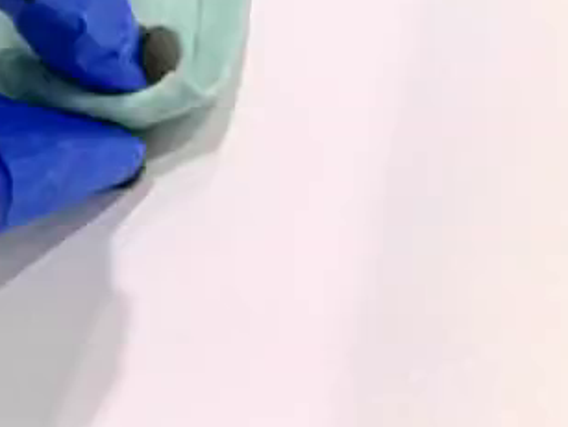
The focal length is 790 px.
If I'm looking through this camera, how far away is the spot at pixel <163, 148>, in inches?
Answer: About 6.0 inches.
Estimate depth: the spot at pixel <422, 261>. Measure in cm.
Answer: About 13.2 centimeters.
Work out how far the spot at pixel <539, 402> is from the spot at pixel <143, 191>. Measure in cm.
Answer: About 7.6 centimeters.
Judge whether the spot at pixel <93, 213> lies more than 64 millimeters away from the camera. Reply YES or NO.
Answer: YES.
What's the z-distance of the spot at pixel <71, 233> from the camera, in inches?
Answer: About 5.8 inches.
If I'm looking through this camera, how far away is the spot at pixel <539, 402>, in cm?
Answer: About 11.9 centimeters.
